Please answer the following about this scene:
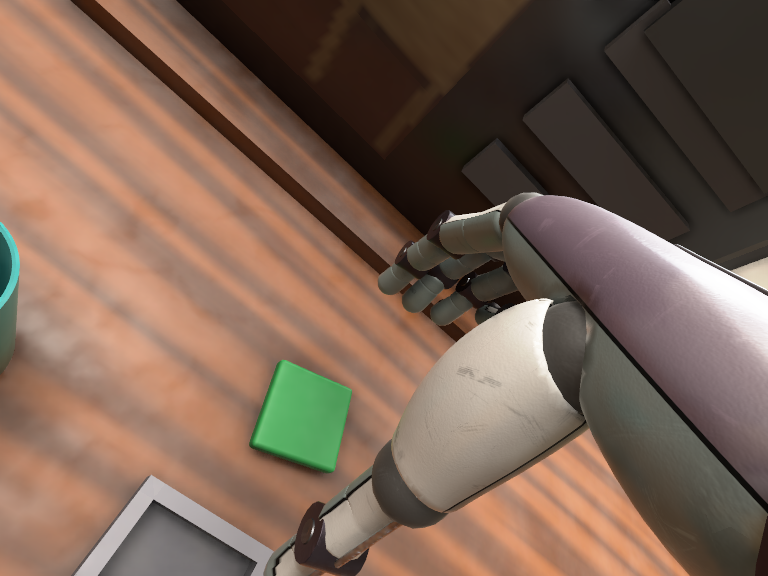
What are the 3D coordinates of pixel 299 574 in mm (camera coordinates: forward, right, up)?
(130, -26, -88)

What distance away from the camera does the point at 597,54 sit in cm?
26.2

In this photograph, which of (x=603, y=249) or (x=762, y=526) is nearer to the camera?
(x=762, y=526)

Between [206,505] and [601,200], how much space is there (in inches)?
12.82

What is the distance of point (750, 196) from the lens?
10.79 inches

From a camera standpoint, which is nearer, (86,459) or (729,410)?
(729,410)

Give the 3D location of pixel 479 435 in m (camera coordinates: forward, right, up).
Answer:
(0.084, 0.019, -0.029)

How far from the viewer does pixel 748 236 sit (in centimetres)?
30.0

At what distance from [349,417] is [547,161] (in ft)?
0.784

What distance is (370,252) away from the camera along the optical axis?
0.363 meters

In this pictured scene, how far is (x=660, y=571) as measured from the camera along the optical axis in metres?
0.446

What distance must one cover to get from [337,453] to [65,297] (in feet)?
0.599

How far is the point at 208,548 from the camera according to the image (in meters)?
0.221

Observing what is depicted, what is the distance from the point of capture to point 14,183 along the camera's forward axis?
0.238m

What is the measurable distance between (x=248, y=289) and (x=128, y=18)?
218 mm

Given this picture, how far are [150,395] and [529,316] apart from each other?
0.744 ft

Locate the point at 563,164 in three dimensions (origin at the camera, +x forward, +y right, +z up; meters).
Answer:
(0.304, 0.129, 0.089)

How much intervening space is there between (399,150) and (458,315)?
18.7 centimetres

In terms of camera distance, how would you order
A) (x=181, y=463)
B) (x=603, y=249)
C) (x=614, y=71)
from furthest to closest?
(x=614, y=71)
(x=181, y=463)
(x=603, y=249)

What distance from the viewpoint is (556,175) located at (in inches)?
12.65

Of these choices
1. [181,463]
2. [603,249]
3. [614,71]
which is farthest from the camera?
[614,71]

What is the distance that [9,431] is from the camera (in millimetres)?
196

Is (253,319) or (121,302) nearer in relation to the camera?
(121,302)
